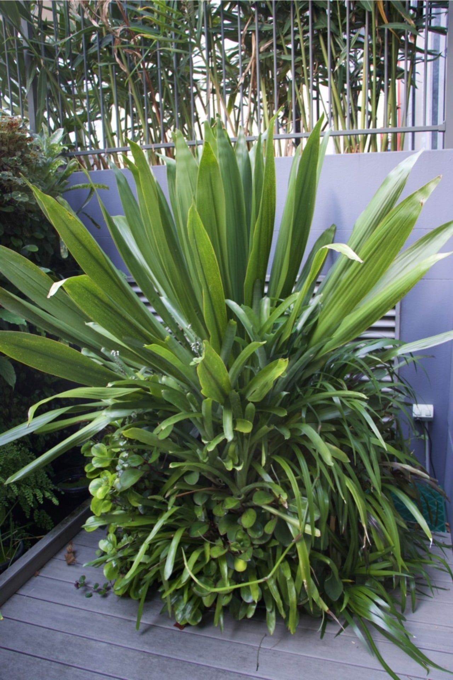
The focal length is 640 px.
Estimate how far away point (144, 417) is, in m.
2.482
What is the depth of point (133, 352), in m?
2.370
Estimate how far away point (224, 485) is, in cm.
245.1
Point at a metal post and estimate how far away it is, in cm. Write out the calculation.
Location: (34, 81)
Endpoints: (24, 19), (34, 130)
Apparent size = √((34 − 24)² + (130 − 19)²) = 111 px
True size ≈ 61.3 cm
Distance from the camera = focal length × true size ÷ apparent size = 640 × 61.3 ÷ 111 = 353.4 cm
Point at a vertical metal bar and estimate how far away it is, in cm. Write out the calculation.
Location: (86, 74)
Endpoints: (80, 5), (90, 147)
Apparent size = √((90 − 80)² + (147 − 5)²) = 142 px
True size ≈ 75.6 cm
Distance from the camera = focal length × true size ÷ apparent size = 640 × 75.6 ÷ 142 = 340.7 cm
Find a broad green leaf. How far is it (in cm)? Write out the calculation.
Location: (262, 225)
Endpoints: (250, 304), (274, 118)
Apparent size = √((274 − 250)² + (304 − 118)²) = 188 px
True size ≈ 67.6 cm
Distance from the camera = focal length × true size ÷ apparent size = 640 × 67.6 ÷ 188 = 230.1 cm
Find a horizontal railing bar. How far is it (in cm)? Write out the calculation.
Location: (277, 136)
Endpoints: (64, 155), (443, 125)
Apparent size = √((443 − 64)² + (155 − 125)²) = 380 px
True size ≈ 180.2 cm
Distance from the camera = focal length × true size ÷ apparent size = 640 × 180.2 ÷ 380 = 303.5 cm
